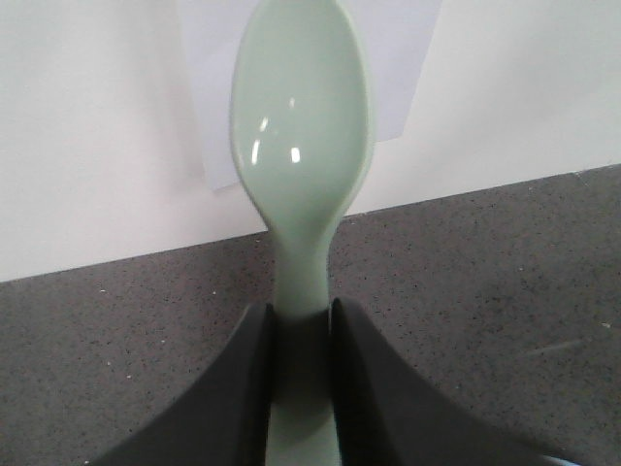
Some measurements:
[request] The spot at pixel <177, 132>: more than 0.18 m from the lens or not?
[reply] yes
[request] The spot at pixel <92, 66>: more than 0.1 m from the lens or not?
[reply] yes
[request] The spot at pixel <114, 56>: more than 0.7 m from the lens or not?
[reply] no
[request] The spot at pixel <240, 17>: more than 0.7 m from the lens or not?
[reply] no
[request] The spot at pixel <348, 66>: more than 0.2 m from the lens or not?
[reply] no
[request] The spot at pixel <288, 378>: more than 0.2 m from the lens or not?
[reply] no
